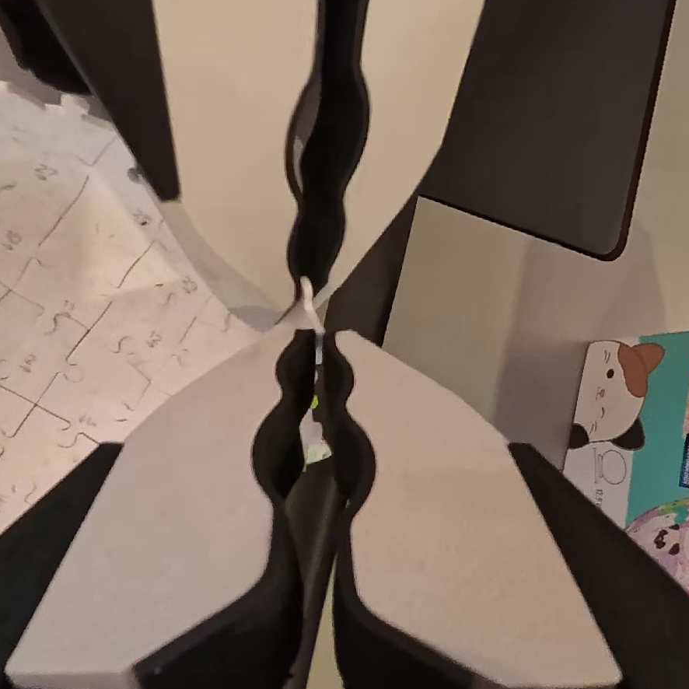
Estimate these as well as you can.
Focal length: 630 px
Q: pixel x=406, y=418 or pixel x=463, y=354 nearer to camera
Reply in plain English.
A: Weighing pixel x=406, y=418 against pixel x=463, y=354 for camera distance, the nearer is pixel x=406, y=418.
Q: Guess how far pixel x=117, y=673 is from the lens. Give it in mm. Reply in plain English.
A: Pixel x=117, y=673 lies at roughly 60 mm from the camera.
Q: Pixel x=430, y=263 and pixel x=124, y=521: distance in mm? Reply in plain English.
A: The Euclidean distance from pixel x=430, y=263 to pixel x=124, y=521 measures 182 mm.
